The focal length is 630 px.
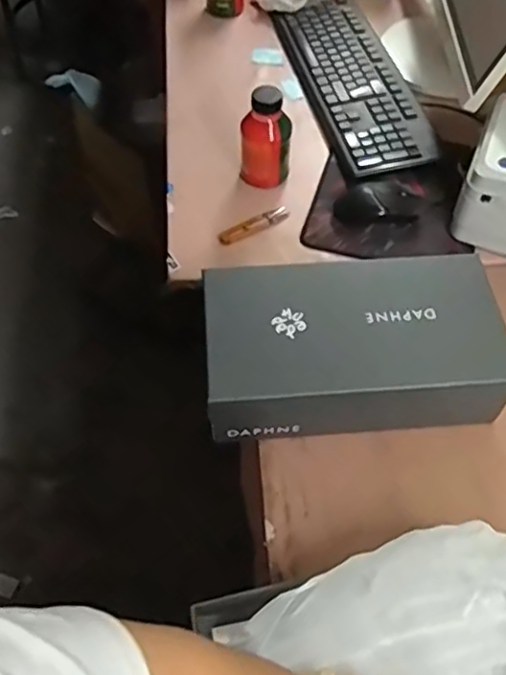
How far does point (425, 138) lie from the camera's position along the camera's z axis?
0.897 m

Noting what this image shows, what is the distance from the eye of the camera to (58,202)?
5.734ft

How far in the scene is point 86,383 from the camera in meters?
1.592

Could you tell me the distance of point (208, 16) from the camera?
1.152 meters

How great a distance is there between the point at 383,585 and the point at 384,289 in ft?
0.927

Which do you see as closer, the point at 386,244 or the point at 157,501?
the point at 386,244

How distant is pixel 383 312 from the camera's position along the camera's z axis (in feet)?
2.087

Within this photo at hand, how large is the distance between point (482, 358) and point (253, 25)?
786 millimetres

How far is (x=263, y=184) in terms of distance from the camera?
845 millimetres

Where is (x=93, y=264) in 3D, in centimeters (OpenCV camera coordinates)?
(-44.0, -20.4, 173.6)

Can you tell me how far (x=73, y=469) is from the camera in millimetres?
1439

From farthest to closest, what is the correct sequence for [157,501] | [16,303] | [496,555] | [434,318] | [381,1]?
[16,303]
[157,501]
[381,1]
[434,318]
[496,555]

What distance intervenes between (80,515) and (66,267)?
678mm

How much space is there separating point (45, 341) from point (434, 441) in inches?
48.35

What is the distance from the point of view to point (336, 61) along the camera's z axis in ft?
3.297

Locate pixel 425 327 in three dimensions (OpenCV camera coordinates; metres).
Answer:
(0.172, -0.011, 0.632)

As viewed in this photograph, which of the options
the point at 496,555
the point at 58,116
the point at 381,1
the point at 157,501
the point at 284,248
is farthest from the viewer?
the point at 58,116

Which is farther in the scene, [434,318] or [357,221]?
[357,221]

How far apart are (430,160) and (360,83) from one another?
19.3 centimetres

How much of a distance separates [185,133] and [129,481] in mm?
826

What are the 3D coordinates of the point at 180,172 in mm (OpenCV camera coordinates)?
(-102, -234, 881)

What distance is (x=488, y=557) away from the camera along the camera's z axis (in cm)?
49.2
